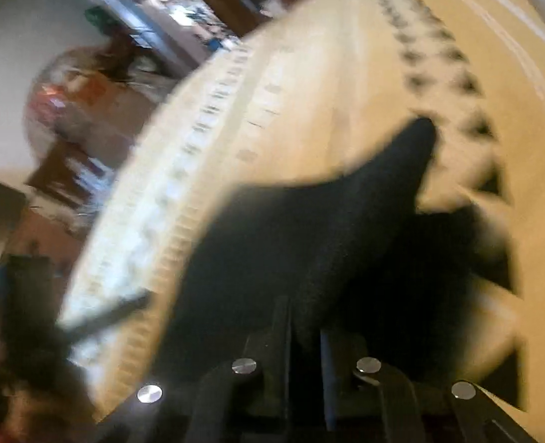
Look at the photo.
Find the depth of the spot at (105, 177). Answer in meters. Depth: 1.769 meters.
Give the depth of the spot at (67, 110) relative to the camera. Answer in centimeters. 153.9 centimeters.
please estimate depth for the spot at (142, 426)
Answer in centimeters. Approximately 5.9 centimeters.
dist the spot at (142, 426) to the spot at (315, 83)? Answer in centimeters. roughly 52.2 centimeters
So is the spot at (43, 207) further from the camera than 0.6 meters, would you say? Yes.
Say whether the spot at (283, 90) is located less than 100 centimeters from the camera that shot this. Yes.
